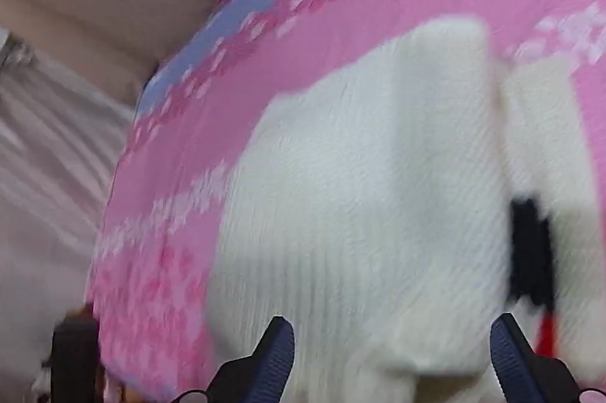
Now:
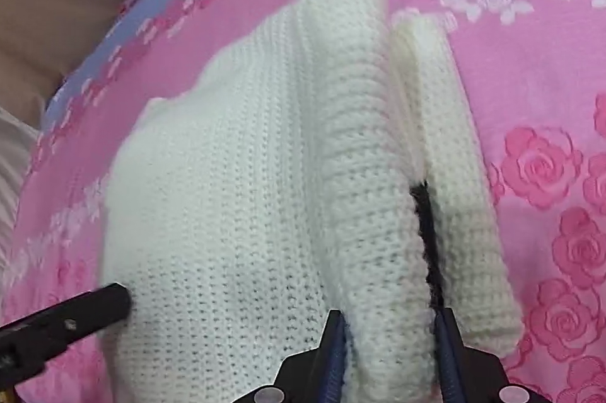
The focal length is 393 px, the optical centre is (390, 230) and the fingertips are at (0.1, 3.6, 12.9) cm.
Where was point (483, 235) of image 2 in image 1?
[594, 278]
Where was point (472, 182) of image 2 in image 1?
[590, 228]
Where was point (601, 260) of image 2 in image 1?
out of view
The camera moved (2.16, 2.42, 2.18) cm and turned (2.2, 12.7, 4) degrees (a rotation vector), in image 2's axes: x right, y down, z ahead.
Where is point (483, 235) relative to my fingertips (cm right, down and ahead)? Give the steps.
Same point in image 1: (594, 278)
Lens distortion: too large to triangulate
Depth ~ 15.3 cm
Right of the camera = (x - centre x) * depth / focal length = (483 - 390) * 15.3 / 393 = 3.6 cm
Down from the camera = (y - centre y) * depth / focal length = (235 - 230) * 15.3 / 393 = 0.2 cm
Offset = (right, down, depth) - fingertips = (3.6, 0.2, 15.3) - (0.1, 3.6, 12.9) = (3.5, -3.4, 2.4) cm
Between the fingers? no
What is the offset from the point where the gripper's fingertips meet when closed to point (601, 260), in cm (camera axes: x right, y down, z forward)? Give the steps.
Same point in image 1: out of view, so can't triangulate
Depth ~ 15.2 cm
Right of the camera ~ 9.1 cm
Down from the camera ~ 1.3 cm
Offset = (right, down, depth) - fingertips = (9.1, 1.3, 15.2) - (0.1, 3.6, 12.9) = (9.0, -2.3, 2.3) cm
Between the fingers? no
